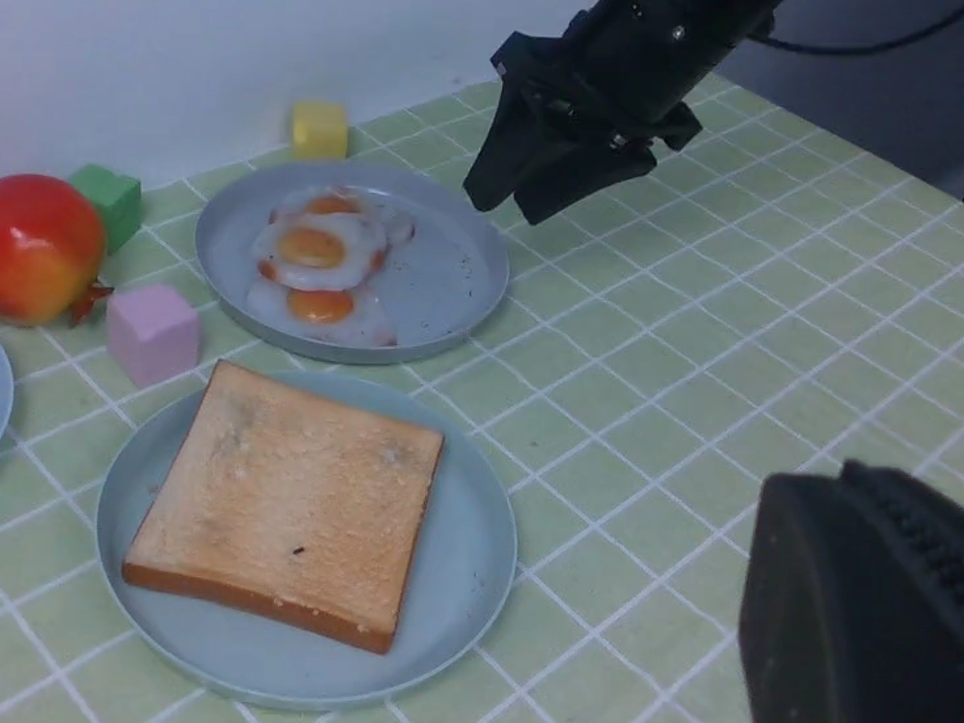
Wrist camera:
Okay, the white orange-yolked fried egg at (336,318) versus the toast at (278,534): which one's closer to the camera? The toast.
How wide should I open the fingers to get around the toast at (278,534)? Round it. About 0.11 m.
